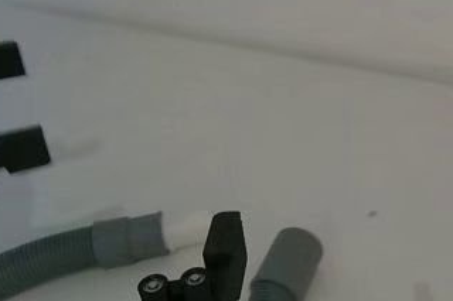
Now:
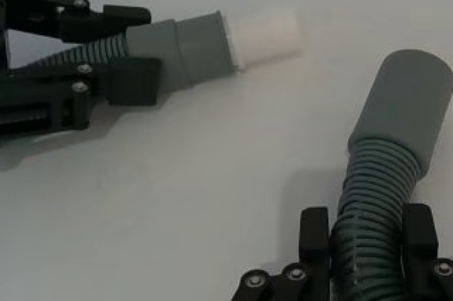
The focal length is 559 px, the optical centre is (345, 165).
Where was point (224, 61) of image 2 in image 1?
[159, 246]
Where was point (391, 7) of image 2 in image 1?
[277, 205]
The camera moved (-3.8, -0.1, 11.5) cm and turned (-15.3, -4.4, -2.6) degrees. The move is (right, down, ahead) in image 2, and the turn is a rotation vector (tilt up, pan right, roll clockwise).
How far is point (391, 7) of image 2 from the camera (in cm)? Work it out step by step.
Match in image 1: (277, 205)
Lens distortion: small
With the camera's turn undone = (277, 205) rotated by (15.3, 4.4, 2.6) degrees = (321, 52)
Shift in x = 321 - 391 = -70 px
Pixels from centre = 321 - 345 = -24 px
Depth = (focal length × move right - pixels from centre × move ahead) / shift = (559 × (-3.8) - (-24) × 11.5) / (-70) = (-2124.2 - (-276)) / (-70) = -1848.2 / (-70) = 26.4 cm
